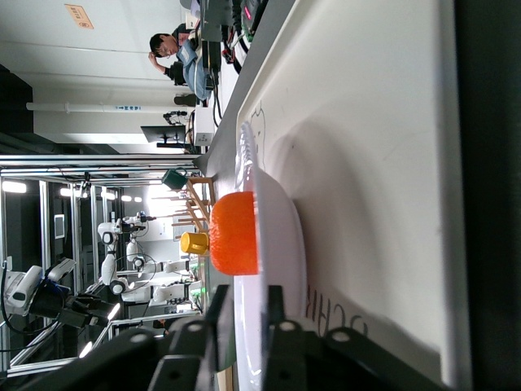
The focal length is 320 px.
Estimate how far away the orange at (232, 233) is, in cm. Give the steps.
Actual size ≈ 6.0 cm
Edge pixels: (231, 193), (235, 274)
Size in the image = √((235 − 231)² + (274 − 193)²) = 81 px
Depth = focal length × actual size / size in the image = 320 × 6.0 / 81 = 23.7 cm
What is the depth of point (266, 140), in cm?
31.3
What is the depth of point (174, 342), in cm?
10.9
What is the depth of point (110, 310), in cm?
81.8
